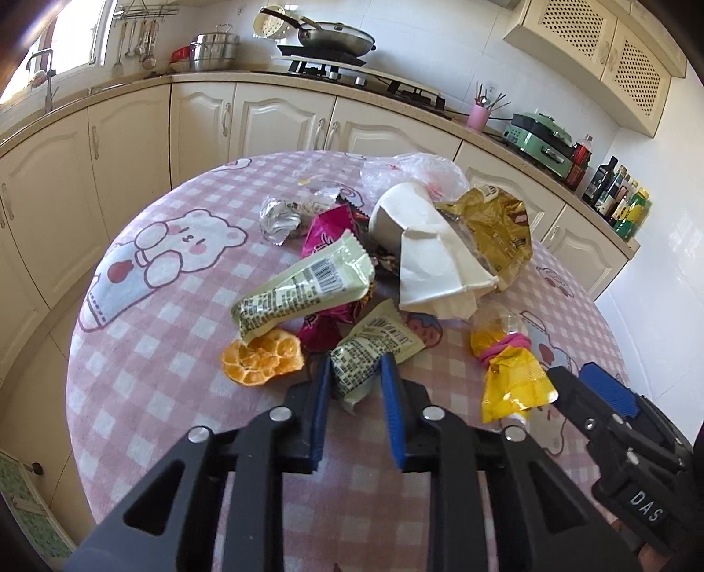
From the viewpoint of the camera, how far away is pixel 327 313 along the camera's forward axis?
13.5 centimetres

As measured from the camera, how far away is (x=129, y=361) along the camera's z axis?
10.0 cm

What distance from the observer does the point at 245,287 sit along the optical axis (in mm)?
156

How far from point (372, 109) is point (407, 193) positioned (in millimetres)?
721

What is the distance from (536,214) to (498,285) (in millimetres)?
768

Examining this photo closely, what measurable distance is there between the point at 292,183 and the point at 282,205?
10.1cm

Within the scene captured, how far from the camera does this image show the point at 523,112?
900 millimetres

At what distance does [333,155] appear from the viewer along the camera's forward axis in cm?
35.4

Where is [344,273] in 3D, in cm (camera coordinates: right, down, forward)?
(-0.5, -1.0, 13.1)

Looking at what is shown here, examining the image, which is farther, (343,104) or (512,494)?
(343,104)

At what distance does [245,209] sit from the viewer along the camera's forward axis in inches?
8.32

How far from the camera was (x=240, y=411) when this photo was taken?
10.6 centimetres

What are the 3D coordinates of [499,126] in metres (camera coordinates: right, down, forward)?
(0.700, -0.814, 0.988)

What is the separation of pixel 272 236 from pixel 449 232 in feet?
0.37

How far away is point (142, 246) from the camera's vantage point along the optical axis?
151 millimetres

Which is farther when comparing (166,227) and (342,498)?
(166,227)

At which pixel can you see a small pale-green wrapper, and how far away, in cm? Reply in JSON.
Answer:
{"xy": [379, 348], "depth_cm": 13.0}

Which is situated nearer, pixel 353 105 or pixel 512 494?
pixel 512 494
